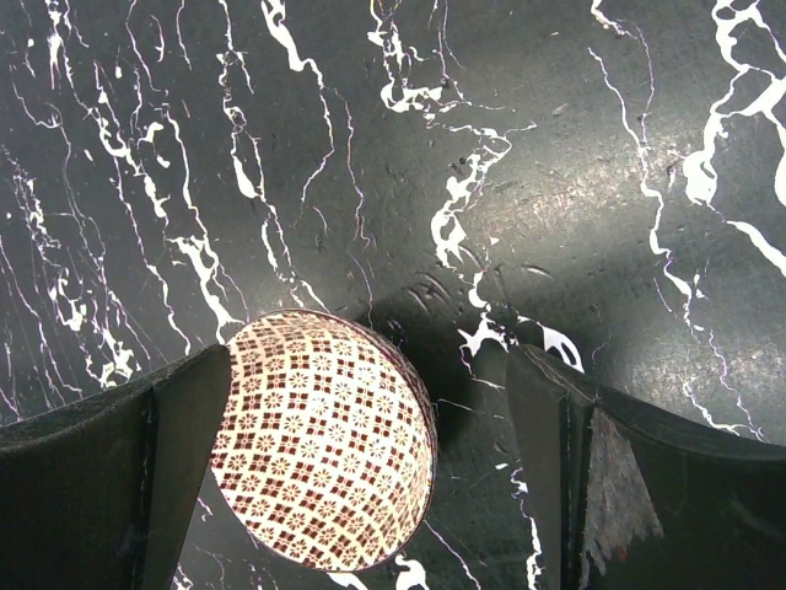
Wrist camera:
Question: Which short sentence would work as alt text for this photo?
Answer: A rounded object with a dark red and cream floral check pattern sits between two dark gripper fingers on a black, white-veined surface.

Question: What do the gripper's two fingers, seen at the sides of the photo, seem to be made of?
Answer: Dark rubber or plastic

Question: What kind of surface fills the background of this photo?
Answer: Black marble-look surface with white veins

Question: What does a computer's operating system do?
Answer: It manages the computer's hardware and lets other programs run on it.

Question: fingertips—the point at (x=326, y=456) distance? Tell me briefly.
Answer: Roughly 12.6 cm.

